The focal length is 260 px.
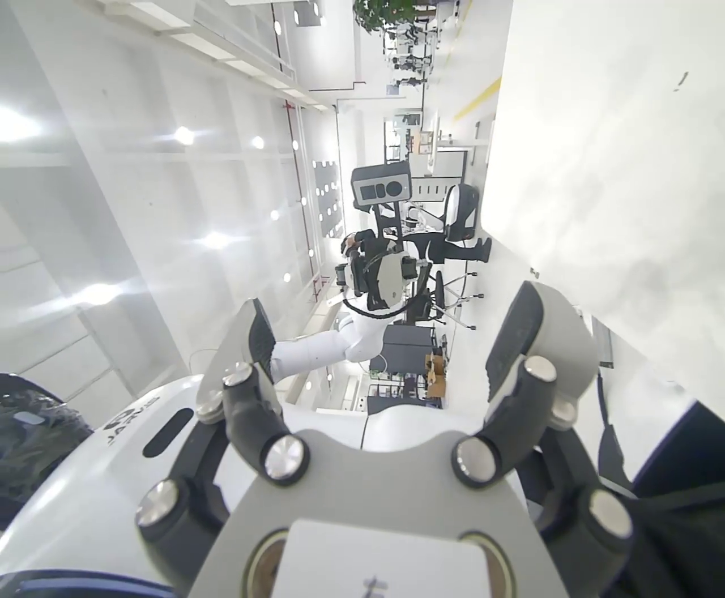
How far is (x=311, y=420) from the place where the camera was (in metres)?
0.393

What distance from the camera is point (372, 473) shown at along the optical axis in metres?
0.062

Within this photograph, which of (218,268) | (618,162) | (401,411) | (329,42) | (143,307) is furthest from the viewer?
(329,42)

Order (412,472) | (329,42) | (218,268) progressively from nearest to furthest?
1. (412,472)
2. (218,268)
3. (329,42)

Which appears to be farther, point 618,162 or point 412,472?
point 618,162

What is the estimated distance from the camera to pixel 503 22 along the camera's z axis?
8.061 ft

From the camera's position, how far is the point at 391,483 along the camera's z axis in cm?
5.9

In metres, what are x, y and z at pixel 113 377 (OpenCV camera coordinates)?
(-3.750, 1.361, 3.496)

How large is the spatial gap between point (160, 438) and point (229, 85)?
7.105 meters

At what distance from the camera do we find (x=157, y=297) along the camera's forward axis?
378.0 centimetres

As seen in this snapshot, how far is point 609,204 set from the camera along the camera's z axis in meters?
0.253

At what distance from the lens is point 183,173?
427.7 centimetres

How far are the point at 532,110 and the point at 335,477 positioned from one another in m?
0.545

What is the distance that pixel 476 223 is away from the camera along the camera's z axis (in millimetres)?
2680

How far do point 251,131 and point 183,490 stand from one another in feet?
23.949

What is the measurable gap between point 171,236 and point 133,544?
16.418ft

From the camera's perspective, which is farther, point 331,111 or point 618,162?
point 331,111

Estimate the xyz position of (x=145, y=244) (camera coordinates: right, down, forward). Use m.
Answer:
(-3.450, -0.511, 3.645)

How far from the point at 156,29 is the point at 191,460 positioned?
619.0 cm

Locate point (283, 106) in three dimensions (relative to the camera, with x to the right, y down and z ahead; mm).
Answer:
(-2707, -4646, 6764)

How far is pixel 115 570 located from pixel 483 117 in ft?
11.802

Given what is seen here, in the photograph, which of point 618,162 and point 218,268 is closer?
point 618,162

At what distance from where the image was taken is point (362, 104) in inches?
267.64
